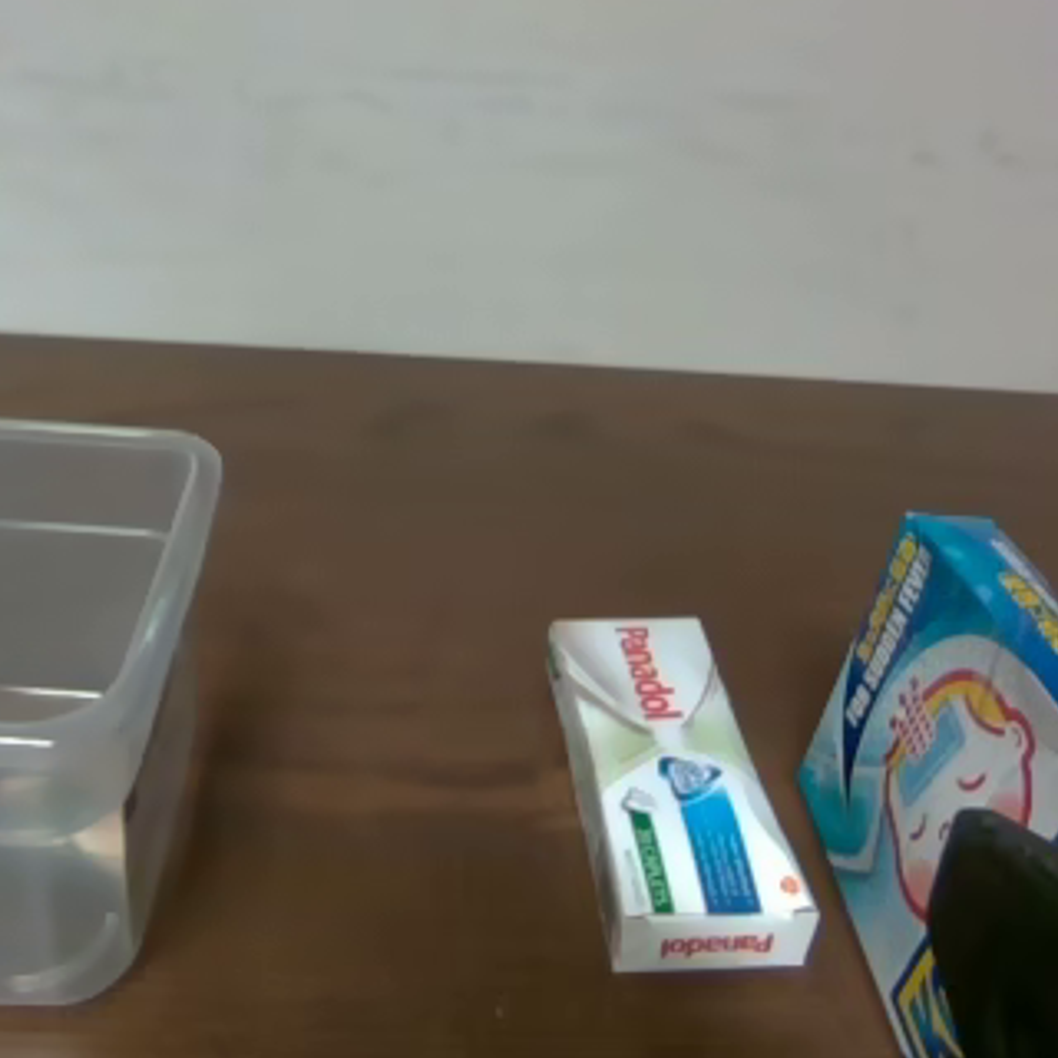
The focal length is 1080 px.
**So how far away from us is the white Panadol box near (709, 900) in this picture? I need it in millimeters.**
In camera coordinates, the white Panadol box near (709, 900) has a depth of 271 millimeters.

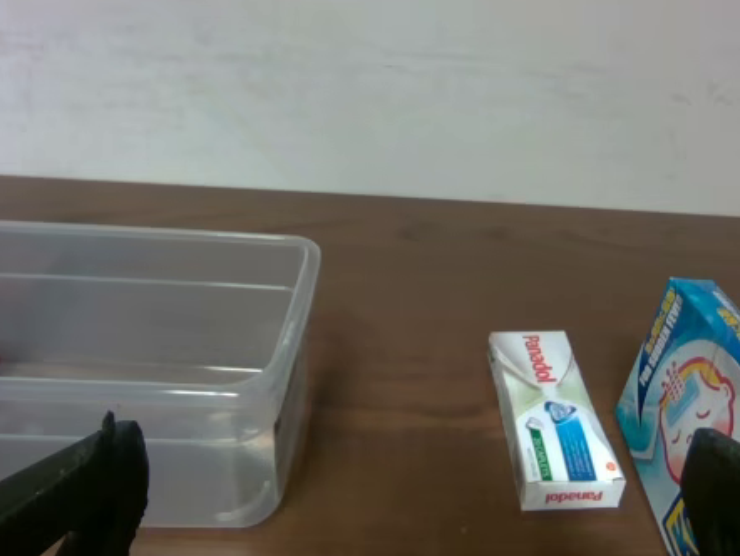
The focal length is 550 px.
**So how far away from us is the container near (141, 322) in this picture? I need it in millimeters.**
In camera coordinates, the container near (141, 322) has a depth of 338 millimeters.

